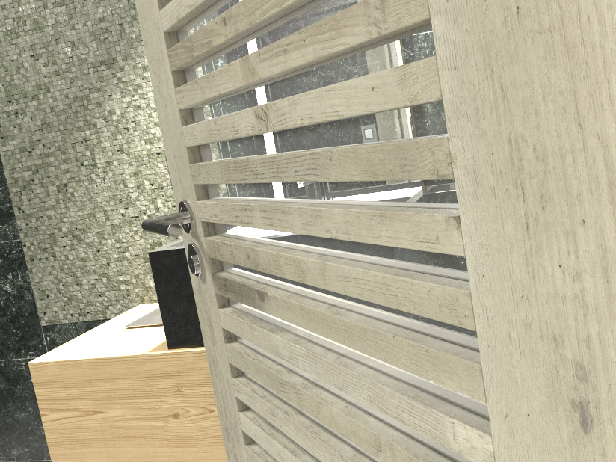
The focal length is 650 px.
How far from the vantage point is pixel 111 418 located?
2.28 m

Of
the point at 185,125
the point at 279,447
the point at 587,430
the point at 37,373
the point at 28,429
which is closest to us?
the point at 587,430

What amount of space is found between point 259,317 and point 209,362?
31cm

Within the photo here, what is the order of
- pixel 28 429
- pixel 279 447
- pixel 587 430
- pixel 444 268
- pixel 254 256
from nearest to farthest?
pixel 587 430 < pixel 444 268 < pixel 254 256 < pixel 279 447 < pixel 28 429

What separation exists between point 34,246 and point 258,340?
7.60 feet

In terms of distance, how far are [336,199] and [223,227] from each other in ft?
1.39

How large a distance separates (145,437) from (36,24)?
5.74 feet

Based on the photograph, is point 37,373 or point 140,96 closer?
point 37,373

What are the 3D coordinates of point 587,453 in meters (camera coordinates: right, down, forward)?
(0.20, 0.16, 0.46)

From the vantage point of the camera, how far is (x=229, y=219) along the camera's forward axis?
1043mm

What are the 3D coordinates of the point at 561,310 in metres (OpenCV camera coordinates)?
(0.18, 0.06, 0.45)

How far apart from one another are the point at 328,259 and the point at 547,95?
1.36ft

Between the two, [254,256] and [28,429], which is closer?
[254,256]

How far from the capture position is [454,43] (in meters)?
0.49

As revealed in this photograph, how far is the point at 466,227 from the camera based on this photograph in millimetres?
526

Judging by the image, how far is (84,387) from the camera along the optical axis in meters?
2.29

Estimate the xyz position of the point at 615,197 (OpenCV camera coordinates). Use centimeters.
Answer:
(19, -2, 39)

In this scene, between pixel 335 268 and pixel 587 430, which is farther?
pixel 335 268

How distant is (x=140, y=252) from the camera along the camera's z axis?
2885mm

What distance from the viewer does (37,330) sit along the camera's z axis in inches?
124

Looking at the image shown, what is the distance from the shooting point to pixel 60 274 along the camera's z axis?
3048 millimetres

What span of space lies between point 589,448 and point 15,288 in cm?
309

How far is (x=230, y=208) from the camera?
1.03 meters
